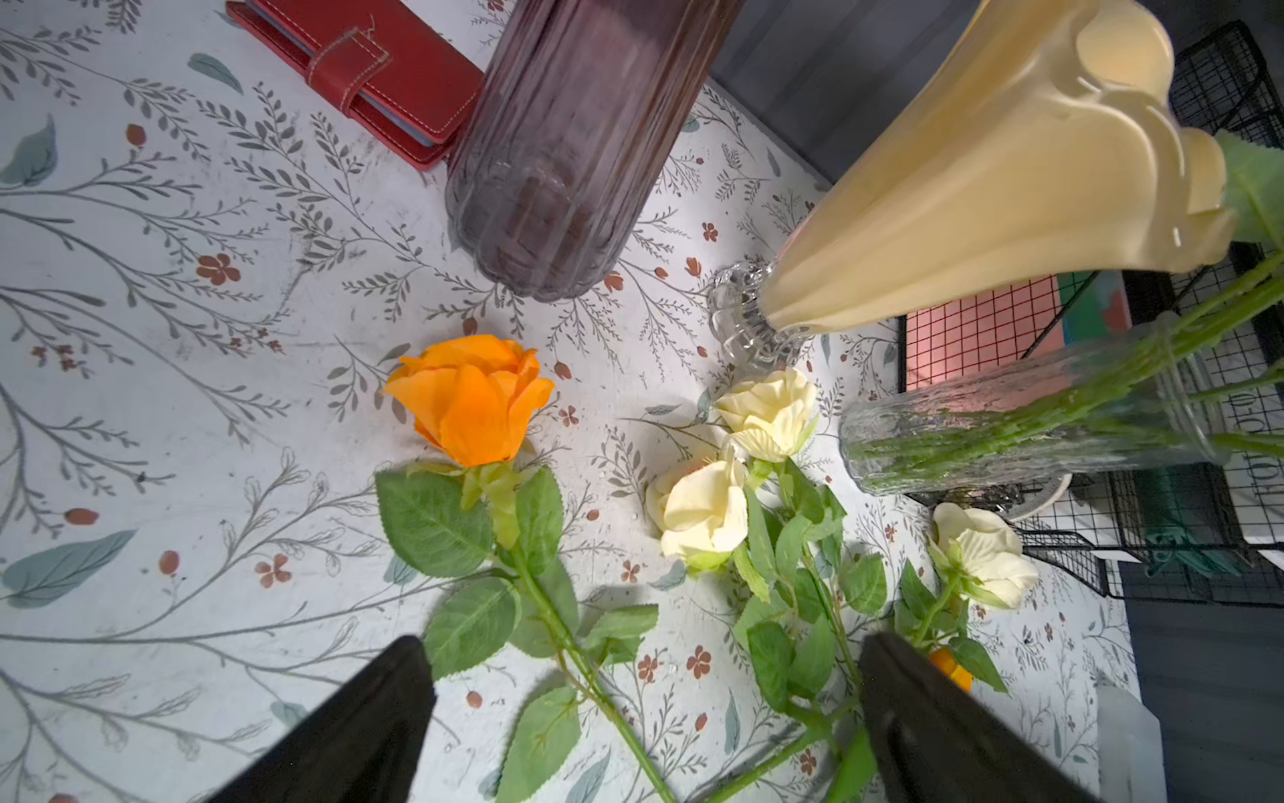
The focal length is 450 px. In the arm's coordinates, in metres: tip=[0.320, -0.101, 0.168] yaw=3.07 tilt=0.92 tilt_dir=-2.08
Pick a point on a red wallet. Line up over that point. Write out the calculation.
Red wallet: at (389, 61)
Spot straight below the gripper: (492, 608)
Error right in the image ≈ -0.085 m
Error up in the image ≈ 0.255 m
Image right, in the arm's axes = (cos(yaw), sin(yaw)) = (cos(3.07), sin(3.07)) = (-0.997, 0.072)
Image up, in the arm's axes = (-sin(yaw), cos(yaw)) = (-0.072, -0.997)
Move = error right × image right + error up × image up = -0.085 × (-0.997, 0.072) + 0.255 × (-0.072, -0.997) = (0.066, -0.260) m
New position = tip + move = (0.320, -0.101) + (0.066, -0.260) = (0.386, -0.361) m
Distance to move = √(0.066² + (-0.260)²) = 0.268 m
Lined up before the move (within 0.02 m)? 0.268 ≥ 0.02, so no
